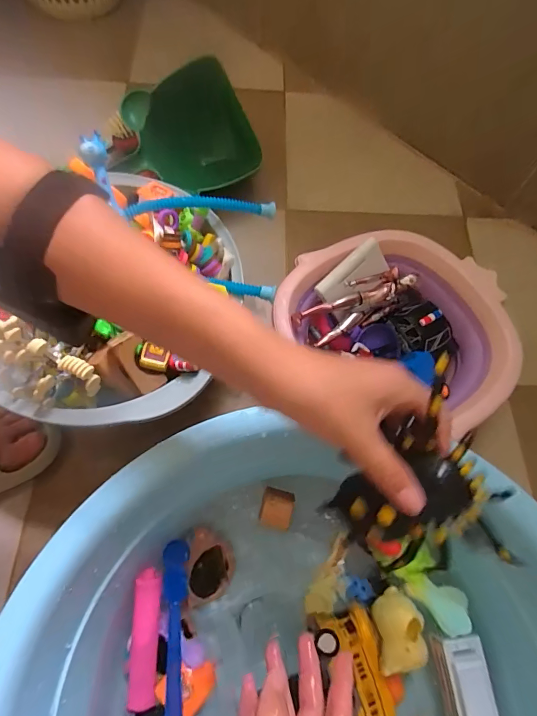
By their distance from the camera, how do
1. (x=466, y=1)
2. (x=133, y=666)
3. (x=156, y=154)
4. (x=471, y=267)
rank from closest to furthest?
(x=133, y=666) → (x=471, y=267) → (x=156, y=154) → (x=466, y=1)

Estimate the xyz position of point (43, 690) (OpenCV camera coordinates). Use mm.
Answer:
(-158, 233, 270)

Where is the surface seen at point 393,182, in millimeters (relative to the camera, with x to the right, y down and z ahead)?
(217, -305, 668)

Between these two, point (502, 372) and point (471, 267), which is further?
point (471, 267)

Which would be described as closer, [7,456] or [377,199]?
[7,456]

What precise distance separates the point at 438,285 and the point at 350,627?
0.41 meters

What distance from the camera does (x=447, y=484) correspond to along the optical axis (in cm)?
22.8

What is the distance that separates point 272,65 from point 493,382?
0.88 meters

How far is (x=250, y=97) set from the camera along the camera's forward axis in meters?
0.77

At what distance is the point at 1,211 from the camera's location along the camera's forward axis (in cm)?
20.4

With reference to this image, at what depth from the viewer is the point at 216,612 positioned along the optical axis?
384 mm

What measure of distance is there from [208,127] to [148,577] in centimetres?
60.3

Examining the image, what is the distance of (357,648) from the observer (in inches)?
14.13

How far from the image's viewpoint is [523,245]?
2.108 ft

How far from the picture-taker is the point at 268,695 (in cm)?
23.6

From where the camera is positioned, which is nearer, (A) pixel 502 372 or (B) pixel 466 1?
(A) pixel 502 372

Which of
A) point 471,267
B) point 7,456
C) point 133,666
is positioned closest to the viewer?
point 133,666

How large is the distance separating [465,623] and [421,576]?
5.3 cm

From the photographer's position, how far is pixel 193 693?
32.2 centimetres

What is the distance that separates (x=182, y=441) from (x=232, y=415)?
4.6cm

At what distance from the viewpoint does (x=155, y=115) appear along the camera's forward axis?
0.56 metres

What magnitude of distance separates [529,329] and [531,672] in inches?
20.87

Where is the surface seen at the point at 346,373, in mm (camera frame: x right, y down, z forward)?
(45, 9, 223)
